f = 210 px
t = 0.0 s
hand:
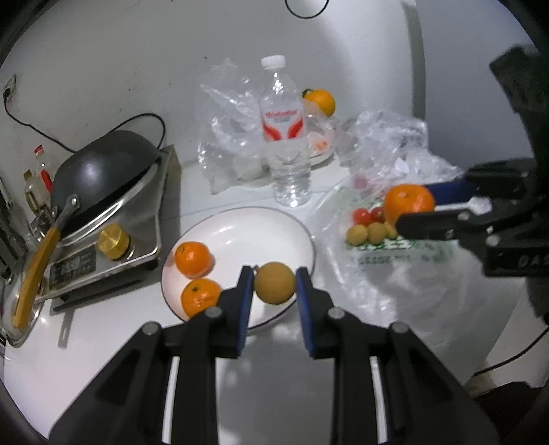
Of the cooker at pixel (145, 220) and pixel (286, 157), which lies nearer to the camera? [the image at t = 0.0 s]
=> The closer one is the cooker at pixel (145, 220).
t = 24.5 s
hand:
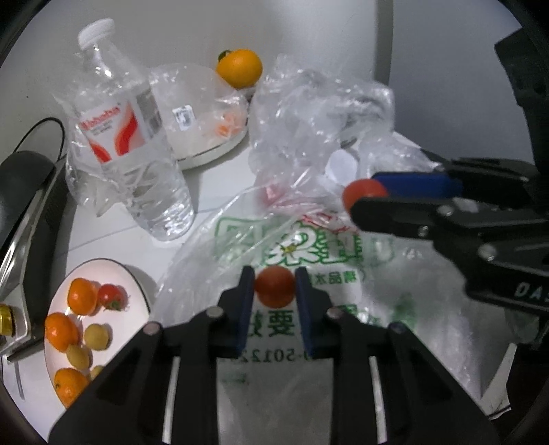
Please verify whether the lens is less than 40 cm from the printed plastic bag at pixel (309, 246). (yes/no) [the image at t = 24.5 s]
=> yes
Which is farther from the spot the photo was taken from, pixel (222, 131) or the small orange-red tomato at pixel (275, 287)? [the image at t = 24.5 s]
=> Pixel (222, 131) is further away.
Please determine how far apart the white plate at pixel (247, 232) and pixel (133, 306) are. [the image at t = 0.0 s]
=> Just about 19.0 cm.
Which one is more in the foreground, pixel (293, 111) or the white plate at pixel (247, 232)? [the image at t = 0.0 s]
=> I'd say pixel (293, 111).
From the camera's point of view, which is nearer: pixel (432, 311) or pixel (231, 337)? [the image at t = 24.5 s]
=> Pixel (231, 337), I think.
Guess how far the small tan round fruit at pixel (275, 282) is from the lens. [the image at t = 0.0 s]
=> Depth: 10.8 cm.
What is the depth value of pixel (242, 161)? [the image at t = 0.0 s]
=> Approximately 36.6 cm.
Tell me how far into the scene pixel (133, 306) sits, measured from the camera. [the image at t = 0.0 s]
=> About 21.4 cm.
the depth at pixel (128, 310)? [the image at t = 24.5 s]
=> It's 14.6 cm away.
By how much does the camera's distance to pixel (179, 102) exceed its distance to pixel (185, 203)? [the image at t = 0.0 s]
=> Pixel (179, 102) is farther by 7.5 cm.
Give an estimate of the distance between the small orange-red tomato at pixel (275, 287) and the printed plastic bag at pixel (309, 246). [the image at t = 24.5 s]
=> My estimate is 8.1 cm.
